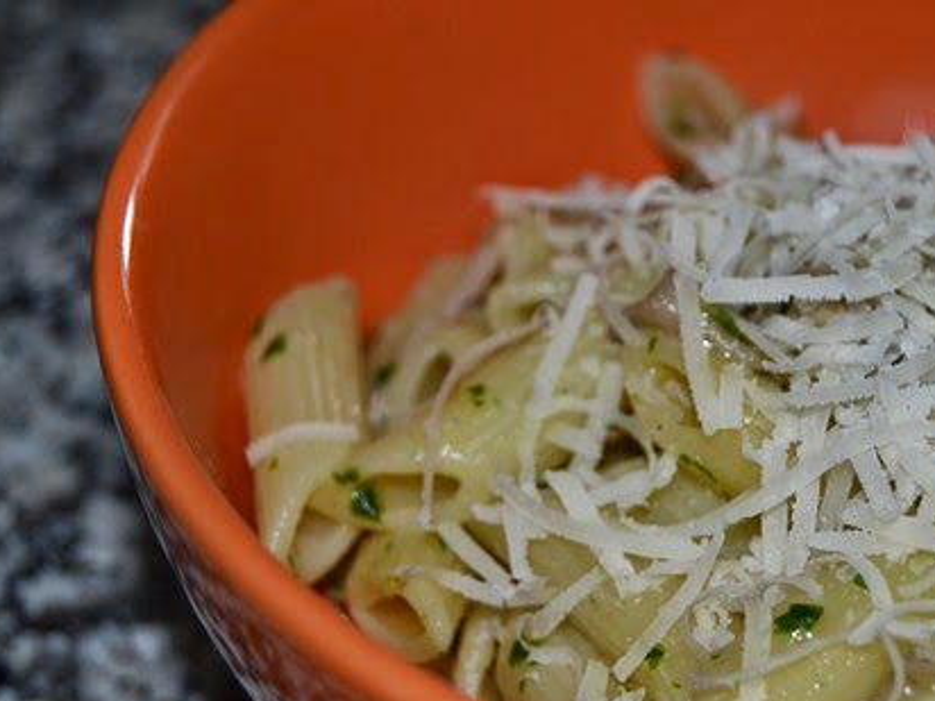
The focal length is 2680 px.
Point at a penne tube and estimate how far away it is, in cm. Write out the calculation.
Position in the image: (300, 402)
Endpoints: (275, 554), (323, 282)
Size in the image = √((323 - 275)² + (554 - 282)²) = 276 px
True size ≈ 3.7 cm
Distance = focal length · true size / size in the image = 2680 · 3.7 / 276 = 35.9 cm
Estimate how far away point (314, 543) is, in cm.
35.1
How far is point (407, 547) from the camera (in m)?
0.341
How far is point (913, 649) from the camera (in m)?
0.308
